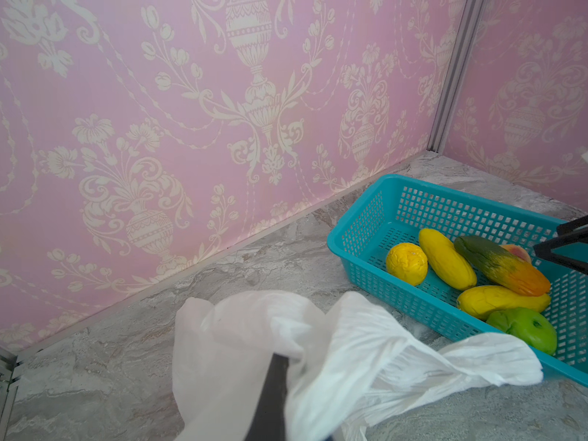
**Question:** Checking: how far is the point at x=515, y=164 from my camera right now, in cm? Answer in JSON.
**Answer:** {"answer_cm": 72.5}

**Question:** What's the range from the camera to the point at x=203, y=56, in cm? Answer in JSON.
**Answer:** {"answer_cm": 40.5}

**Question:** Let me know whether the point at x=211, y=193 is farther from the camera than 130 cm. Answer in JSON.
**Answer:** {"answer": false}

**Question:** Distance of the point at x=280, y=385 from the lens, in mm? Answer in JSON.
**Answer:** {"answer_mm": 73}

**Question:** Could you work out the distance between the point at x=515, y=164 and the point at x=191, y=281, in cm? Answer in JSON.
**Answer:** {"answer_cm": 92.7}

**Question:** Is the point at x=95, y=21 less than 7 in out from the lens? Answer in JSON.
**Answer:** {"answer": false}

